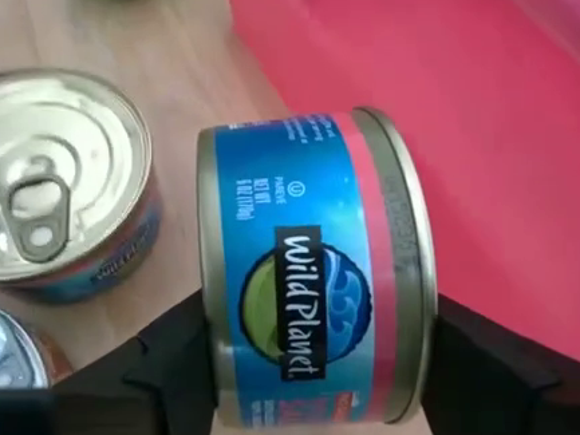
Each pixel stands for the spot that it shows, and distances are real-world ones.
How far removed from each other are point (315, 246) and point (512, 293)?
13.8 cm

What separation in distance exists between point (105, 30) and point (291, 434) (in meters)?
0.223

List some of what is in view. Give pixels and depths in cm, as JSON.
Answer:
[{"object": "blue-labelled can", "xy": [307, 323], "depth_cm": 7.9}]

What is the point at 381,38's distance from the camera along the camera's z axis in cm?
24.8

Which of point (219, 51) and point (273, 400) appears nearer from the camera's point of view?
point (273, 400)

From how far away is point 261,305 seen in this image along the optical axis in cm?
7.9

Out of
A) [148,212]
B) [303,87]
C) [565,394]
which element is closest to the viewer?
[565,394]

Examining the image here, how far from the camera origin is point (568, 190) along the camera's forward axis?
210 mm

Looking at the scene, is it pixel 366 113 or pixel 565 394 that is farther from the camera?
pixel 366 113

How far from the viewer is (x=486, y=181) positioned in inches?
8.19

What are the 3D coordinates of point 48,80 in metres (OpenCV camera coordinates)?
(-0.091, -0.052, 0.160)

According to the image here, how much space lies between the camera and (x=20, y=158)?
14.6 centimetres

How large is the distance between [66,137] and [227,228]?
0.103m

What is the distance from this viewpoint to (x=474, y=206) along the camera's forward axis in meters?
0.201

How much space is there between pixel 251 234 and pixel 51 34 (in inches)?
8.65

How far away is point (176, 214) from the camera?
7.34 inches

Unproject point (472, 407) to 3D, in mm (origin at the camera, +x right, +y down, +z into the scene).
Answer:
(30, 32, 73)

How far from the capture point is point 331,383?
3.23 inches
